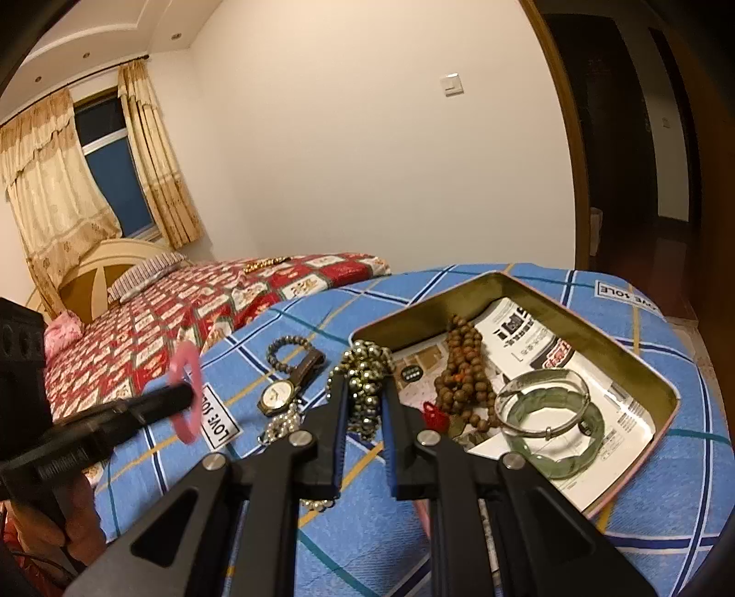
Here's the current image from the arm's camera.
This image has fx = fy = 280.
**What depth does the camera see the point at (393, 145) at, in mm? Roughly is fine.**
1158 mm.

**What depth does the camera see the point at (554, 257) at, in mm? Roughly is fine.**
1010 mm.

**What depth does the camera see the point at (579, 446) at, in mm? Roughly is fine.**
117 mm.

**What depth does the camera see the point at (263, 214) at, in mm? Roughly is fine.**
2001 mm.

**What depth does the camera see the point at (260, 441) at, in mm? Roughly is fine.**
205 mm.

